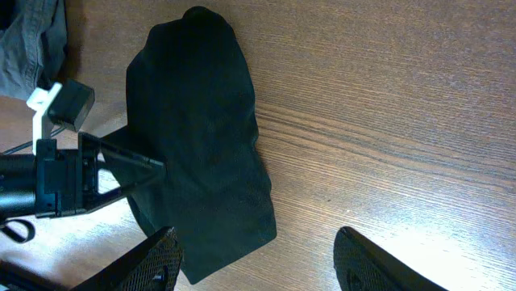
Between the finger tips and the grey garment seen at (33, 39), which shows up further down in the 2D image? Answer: the finger tips
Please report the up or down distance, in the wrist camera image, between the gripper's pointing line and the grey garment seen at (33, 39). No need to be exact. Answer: 2 inches up
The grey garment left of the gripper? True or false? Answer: true
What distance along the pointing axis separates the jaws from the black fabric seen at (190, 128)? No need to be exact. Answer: ~7 inches
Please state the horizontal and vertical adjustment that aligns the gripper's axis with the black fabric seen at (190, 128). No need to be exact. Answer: 3 inches left and 1 inch down
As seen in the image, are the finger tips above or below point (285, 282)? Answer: above
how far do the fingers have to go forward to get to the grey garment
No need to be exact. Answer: ~11 inches
